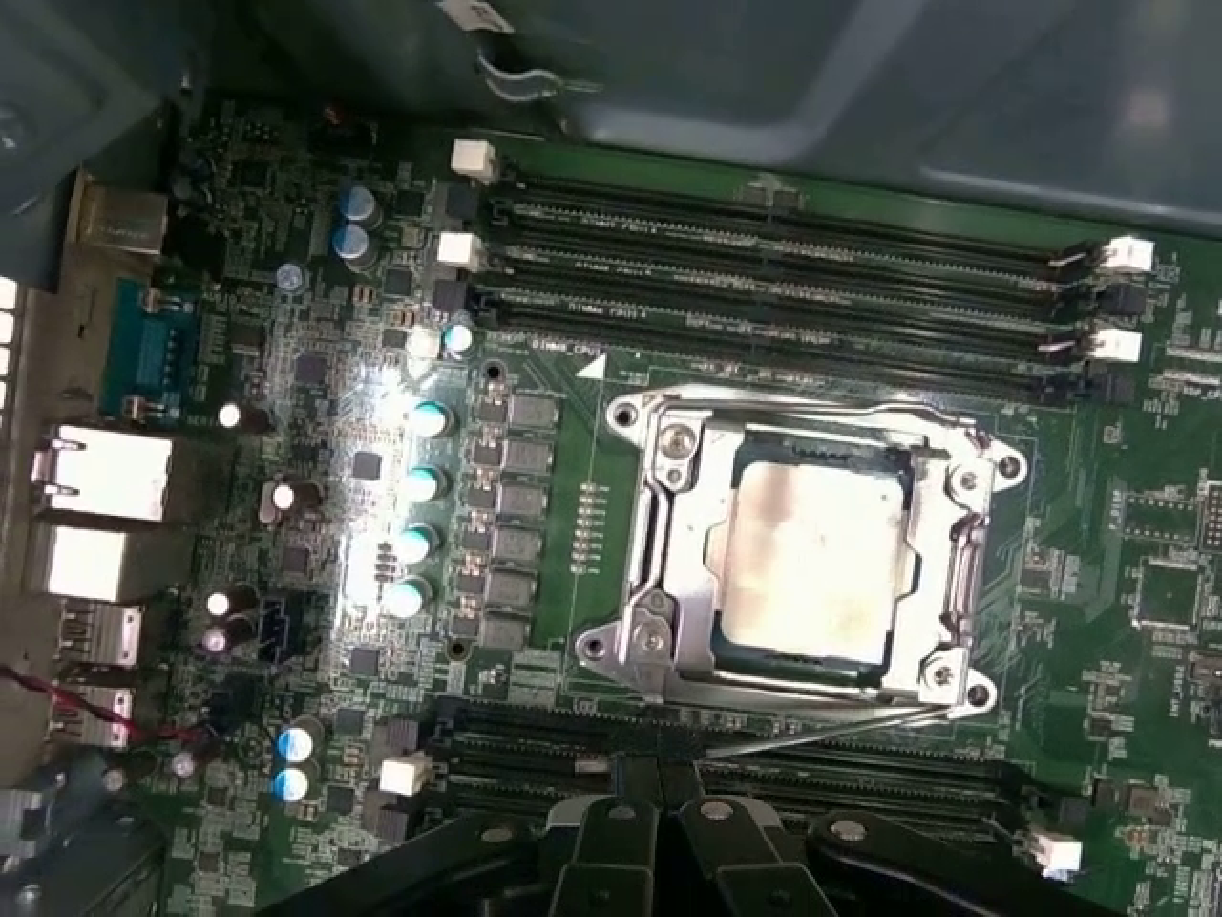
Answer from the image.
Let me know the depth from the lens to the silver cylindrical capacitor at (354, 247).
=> 6.7 in
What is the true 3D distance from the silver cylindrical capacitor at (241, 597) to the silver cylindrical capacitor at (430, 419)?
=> 2.3 in
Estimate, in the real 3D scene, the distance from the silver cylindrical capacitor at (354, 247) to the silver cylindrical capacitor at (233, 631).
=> 3.6 in
